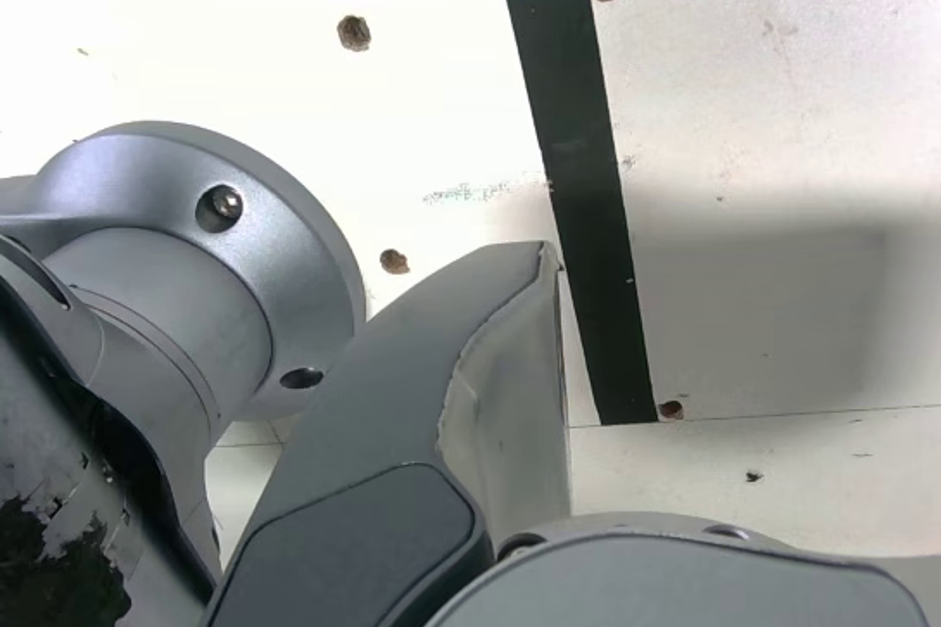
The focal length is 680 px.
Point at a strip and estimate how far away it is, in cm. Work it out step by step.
Location: (577, 180)
Edge pixels: (550, 190), (618, 179)
Size in pixels = sqrt((618 - 550)^2 + (190 - 179)^2) = 69 px
Real size ≈ 1.9 cm
Depth = focal length * real size / size in pixels = 680 * 1.9 / 69 = 18.7 cm
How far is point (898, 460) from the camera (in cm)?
22.9
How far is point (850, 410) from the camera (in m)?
0.22
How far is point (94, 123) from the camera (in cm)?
19.2
